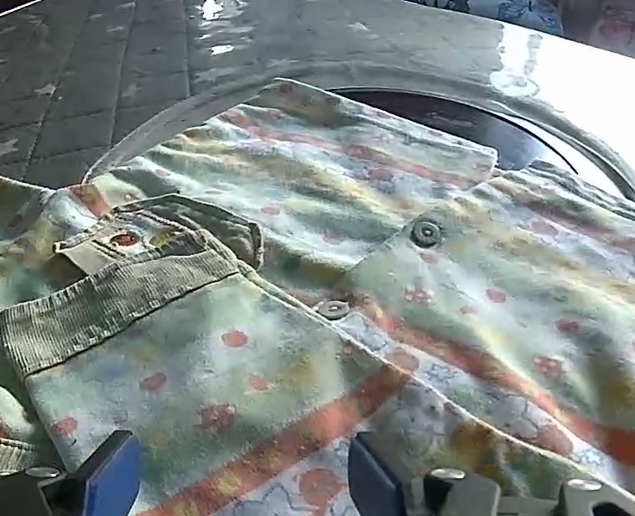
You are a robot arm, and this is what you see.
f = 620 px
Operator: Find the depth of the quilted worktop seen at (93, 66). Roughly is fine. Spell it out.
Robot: Four hundred eighty-six millimetres
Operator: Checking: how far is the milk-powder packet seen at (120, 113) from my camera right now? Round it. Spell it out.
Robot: Not visible
